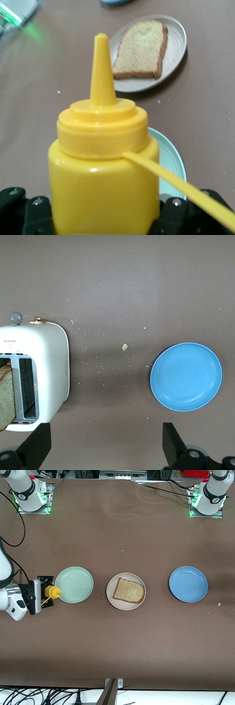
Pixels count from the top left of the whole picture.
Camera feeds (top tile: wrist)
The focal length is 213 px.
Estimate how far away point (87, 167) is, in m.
0.081
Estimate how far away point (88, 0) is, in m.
0.715
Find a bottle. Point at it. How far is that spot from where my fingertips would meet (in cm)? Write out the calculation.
Where the fingertips would meet: at (116, 181), depth ≈ 16.4 cm
Bottle: at (101, 158), depth ≈ 8.3 cm
Ahead = object depth - fingertip depth = 8.3 - 16.4 = -8.1 cm
Right of the fingertips ≈ 0.0 cm
Down from the fingertips ≈ -3.9 cm
Total distance = √(ahead² + right² + down²) = √((-8.1)² + 0.0² + (-3.9)²) = 9.0 cm
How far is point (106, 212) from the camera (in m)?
0.084
